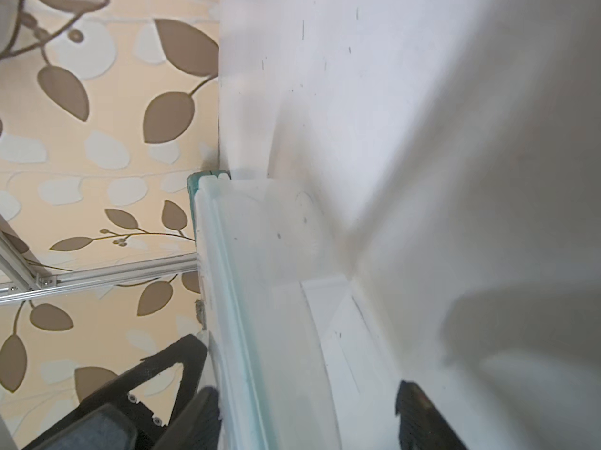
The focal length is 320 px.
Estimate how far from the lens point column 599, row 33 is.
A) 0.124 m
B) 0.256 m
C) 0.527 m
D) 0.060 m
D)
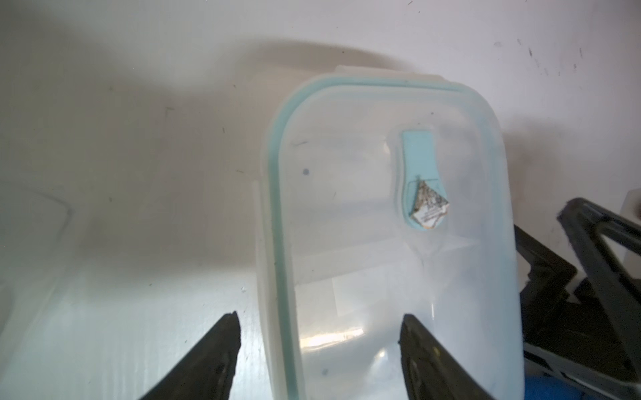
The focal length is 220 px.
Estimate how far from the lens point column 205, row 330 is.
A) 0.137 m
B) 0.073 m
A)
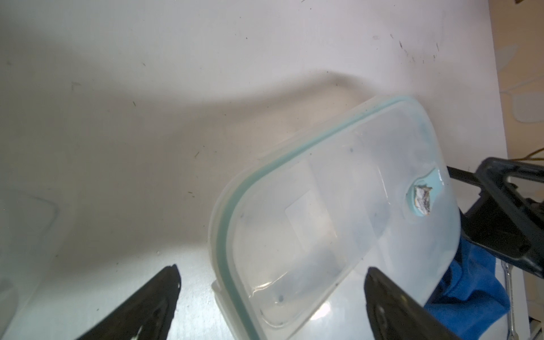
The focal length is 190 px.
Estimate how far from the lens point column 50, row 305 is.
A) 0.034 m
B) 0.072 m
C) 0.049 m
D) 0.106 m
D)
